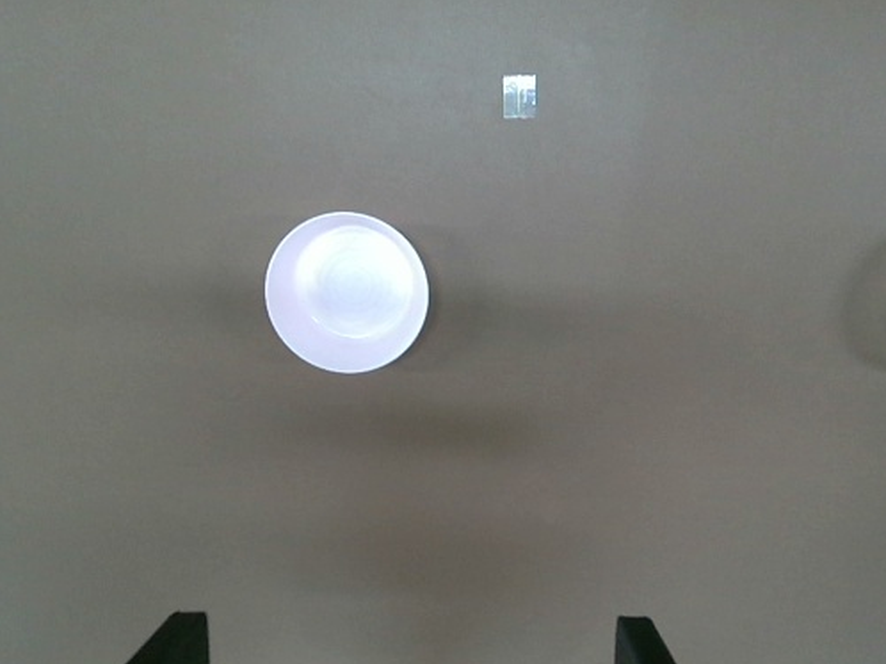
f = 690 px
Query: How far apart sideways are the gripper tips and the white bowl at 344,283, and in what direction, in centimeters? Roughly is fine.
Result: Left: 8 centimeters
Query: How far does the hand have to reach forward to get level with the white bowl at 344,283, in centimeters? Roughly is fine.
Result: 39 centimeters
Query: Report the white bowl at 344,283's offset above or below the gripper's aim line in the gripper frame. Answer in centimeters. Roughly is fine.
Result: Up: 9 centimeters
